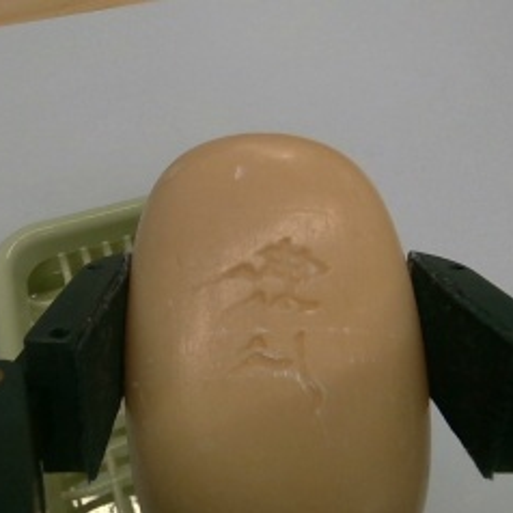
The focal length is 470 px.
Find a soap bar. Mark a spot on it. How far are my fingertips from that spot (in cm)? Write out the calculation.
Where the fingertips would meet: pixel (262, 285), depth ≈ 11.2 cm
Soap bar: pixel (274, 373), depth ≈ 7.3 cm
Ahead = object depth − fingertip depth = 7.3 − 11.2 = -3.9 cm
Right of the fingertips ≈ -0.2 cm
Down from the fingertips ≈ 1.2 cm
Distance = √(ahead² + right² + down²) = √((-3.9)² + (-0.2)² + 1.2²) = 4.1 cm
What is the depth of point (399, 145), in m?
0.251
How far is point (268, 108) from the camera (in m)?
0.261
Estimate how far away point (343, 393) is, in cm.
7.3
